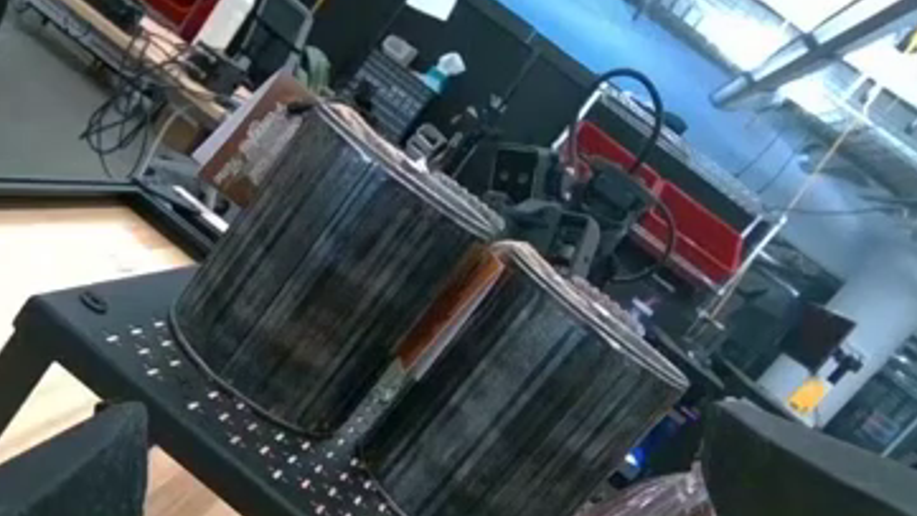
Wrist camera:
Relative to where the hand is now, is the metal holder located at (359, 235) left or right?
Left, that's it.

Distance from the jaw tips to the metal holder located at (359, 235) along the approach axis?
Around 151 millimeters forward.

